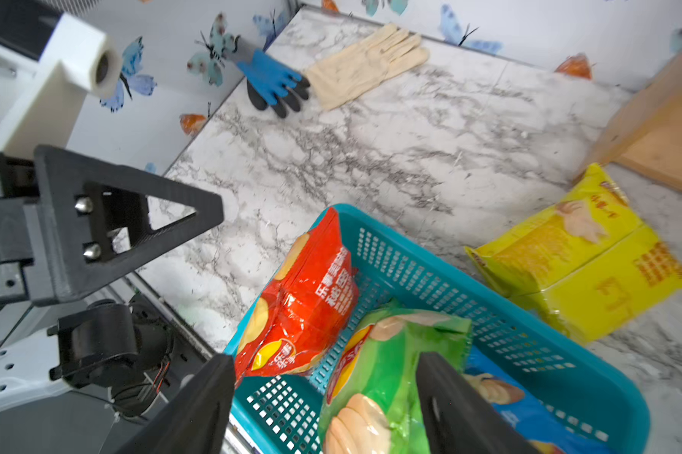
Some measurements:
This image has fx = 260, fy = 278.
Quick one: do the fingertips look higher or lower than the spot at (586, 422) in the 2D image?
higher

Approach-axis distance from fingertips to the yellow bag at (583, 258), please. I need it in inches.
7.4 inches

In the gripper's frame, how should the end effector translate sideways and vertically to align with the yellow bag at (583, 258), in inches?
right: 11.9 inches, down: 3.0 inches

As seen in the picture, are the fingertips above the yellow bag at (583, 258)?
no

